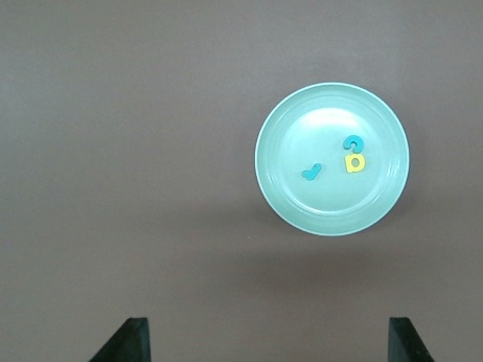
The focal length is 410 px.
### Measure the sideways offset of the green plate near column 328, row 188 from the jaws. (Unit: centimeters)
5.3 right

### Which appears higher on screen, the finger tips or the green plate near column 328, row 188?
the green plate near column 328, row 188

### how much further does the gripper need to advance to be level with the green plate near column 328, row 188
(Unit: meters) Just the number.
0.379

